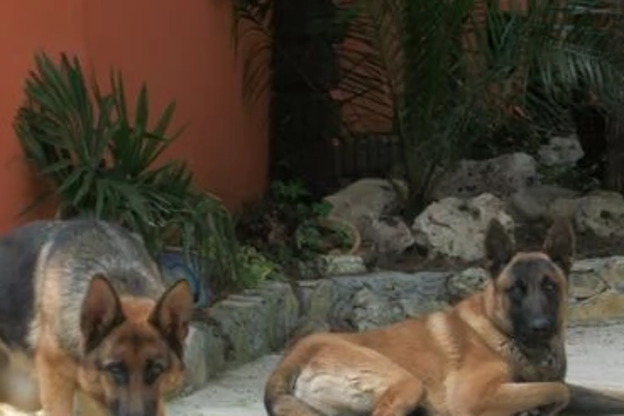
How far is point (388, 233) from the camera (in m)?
11.91
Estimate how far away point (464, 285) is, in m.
11.25
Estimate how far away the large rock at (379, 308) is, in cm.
1101.6
